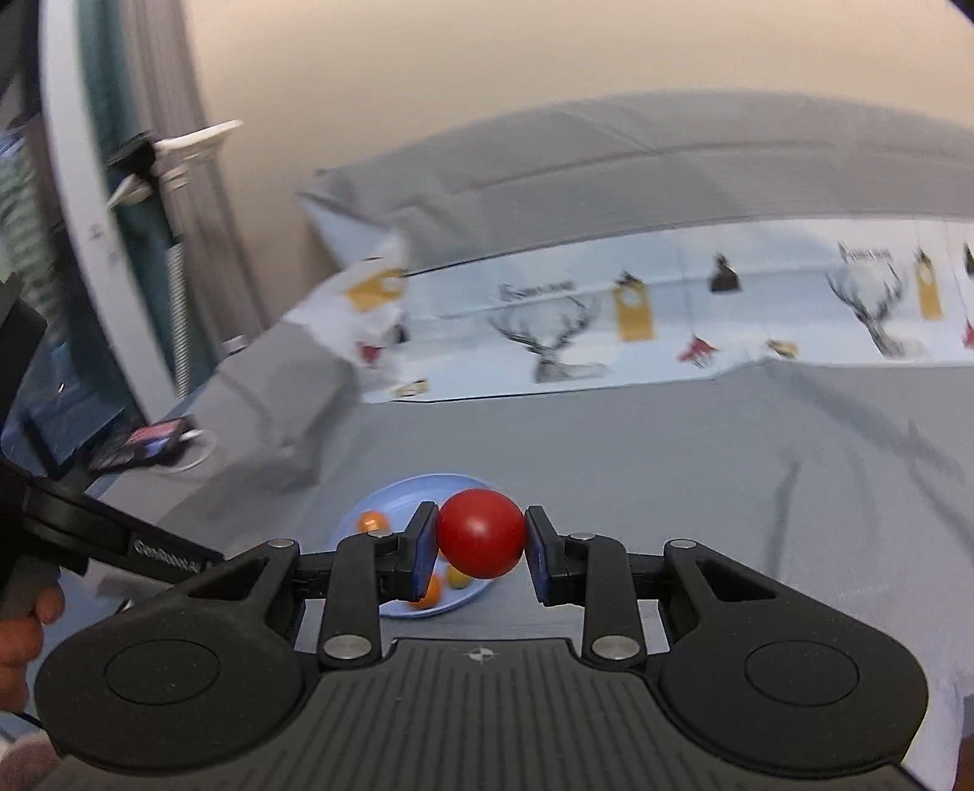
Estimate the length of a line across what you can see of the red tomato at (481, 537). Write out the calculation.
Physical size: about 2.7 cm
Edges: (481, 488), (481, 579)
Size in the image = 579 - 488 = 91 px
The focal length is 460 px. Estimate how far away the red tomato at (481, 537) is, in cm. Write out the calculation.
Depth = focal length * physical size / size in the image = 460 * 2.7 / 91 = 13.6 cm
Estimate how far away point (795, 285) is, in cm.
60.9
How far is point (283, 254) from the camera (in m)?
1.061
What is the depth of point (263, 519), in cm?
49.6
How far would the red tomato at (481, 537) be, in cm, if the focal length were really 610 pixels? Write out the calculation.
Depth = focal length * physical size / size in the image = 610 * 2.7 / 91 = 18.1 cm
